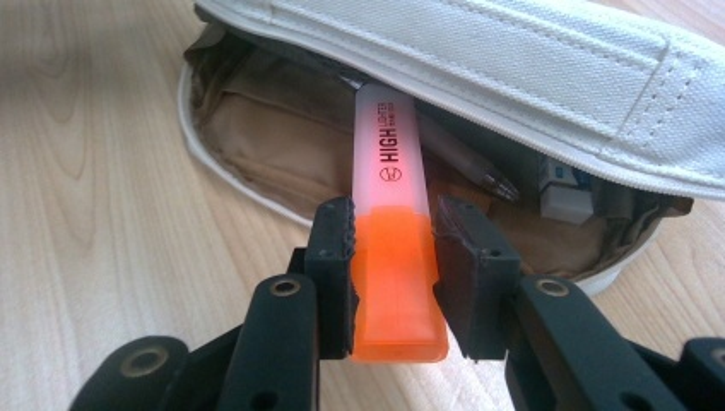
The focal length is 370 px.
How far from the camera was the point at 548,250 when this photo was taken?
0.151m

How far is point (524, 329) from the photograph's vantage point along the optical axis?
63 mm

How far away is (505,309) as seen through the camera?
6.8 cm

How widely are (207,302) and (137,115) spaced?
4.54 inches

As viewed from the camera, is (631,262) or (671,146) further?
(631,262)

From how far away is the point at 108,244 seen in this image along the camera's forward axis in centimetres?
16.5

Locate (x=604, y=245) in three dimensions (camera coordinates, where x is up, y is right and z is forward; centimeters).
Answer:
(-1.7, 9.9, 15.0)

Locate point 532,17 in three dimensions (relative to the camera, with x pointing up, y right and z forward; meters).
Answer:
(0.049, 0.045, 0.098)

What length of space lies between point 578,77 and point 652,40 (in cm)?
1.7

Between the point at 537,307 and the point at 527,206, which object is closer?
the point at 537,307

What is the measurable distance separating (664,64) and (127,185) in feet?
0.683

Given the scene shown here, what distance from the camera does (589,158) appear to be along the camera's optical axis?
10.1cm

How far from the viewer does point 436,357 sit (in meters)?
0.071

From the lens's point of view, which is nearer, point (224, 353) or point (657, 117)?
point (224, 353)

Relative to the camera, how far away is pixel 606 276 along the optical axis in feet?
0.466

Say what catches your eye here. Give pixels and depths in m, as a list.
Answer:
- orange highlighter (392, 213): 0.089 m
- pen (465, 161): 0.162 m

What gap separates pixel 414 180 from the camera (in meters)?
0.098

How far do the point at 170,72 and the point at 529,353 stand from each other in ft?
0.753
